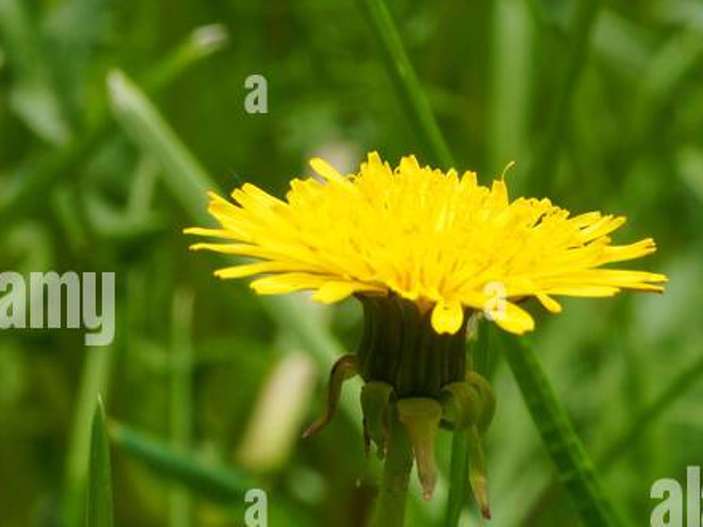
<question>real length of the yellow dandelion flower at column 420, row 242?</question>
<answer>1.6 in</answer>
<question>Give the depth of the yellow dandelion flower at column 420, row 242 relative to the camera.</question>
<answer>10.7 in</answer>
